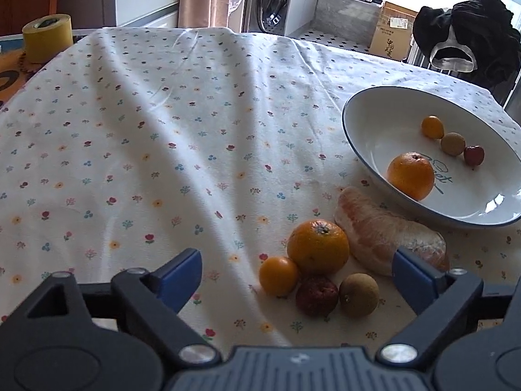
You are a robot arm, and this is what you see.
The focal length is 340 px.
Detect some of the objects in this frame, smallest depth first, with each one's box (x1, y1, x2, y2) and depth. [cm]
brown round fruit: [295, 275, 338, 317], 19.5 cm
brown round fruit: [339, 273, 379, 318], 19.8 cm
small orange fruit: [259, 256, 300, 297], 19.9 cm
small orange fruit: [287, 219, 350, 275], 20.9 cm
peeled pomelo segment: [335, 187, 450, 276], 23.2 cm
small orange fruit: [386, 152, 435, 201], 26.9 cm
dark red fruit: [463, 145, 485, 167], 34.0 cm
brown round fruit: [440, 132, 466, 157], 34.9 cm
yellow tape roll: [22, 14, 73, 63], 35.9 cm
small orange fruit: [421, 115, 445, 139], 36.4 cm
cardboard box: [369, 2, 417, 61], 231.5 cm

